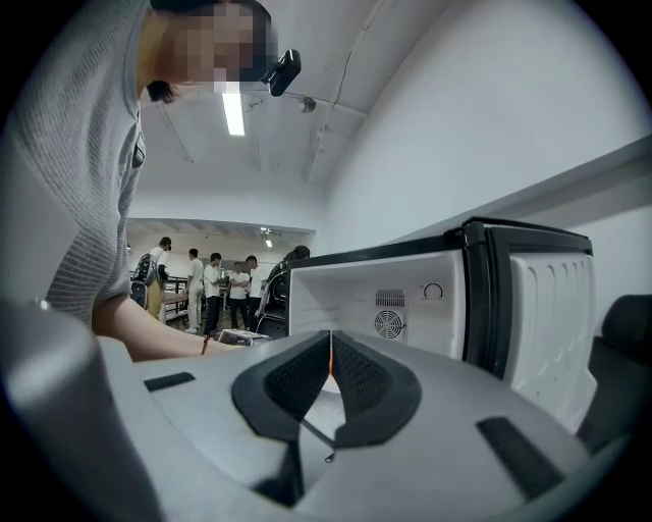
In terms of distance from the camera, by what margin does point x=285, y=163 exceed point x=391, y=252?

218 centimetres

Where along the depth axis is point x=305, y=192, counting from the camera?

267 centimetres

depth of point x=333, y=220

235 centimetres

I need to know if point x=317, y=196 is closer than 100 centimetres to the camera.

no

